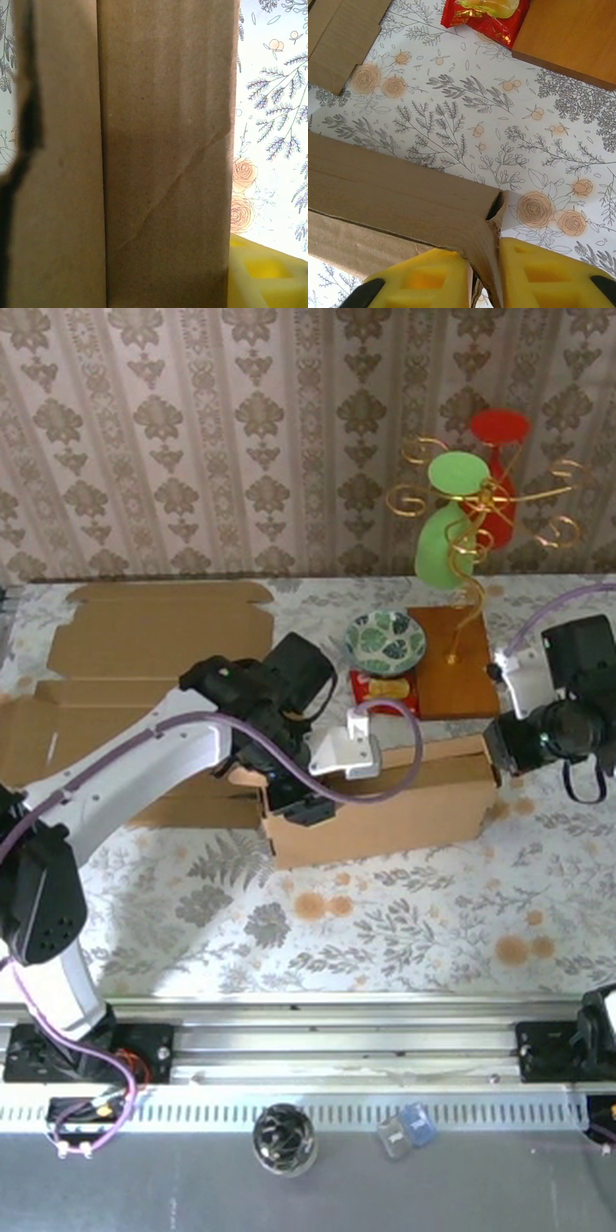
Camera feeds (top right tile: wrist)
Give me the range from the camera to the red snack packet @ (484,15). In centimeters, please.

28.2cm

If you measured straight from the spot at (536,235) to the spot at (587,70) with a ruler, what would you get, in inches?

7.3in

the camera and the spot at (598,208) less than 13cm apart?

No

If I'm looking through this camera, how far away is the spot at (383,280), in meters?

0.064m

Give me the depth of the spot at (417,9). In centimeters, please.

32.1cm

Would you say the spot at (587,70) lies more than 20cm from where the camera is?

Yes

